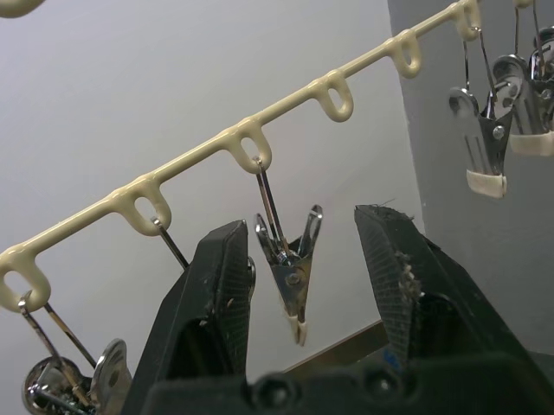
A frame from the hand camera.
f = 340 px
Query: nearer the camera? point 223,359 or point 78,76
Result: Point 223,359
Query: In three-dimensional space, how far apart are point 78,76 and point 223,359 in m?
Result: 0.573 m
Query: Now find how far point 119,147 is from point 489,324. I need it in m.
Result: 0.582 m
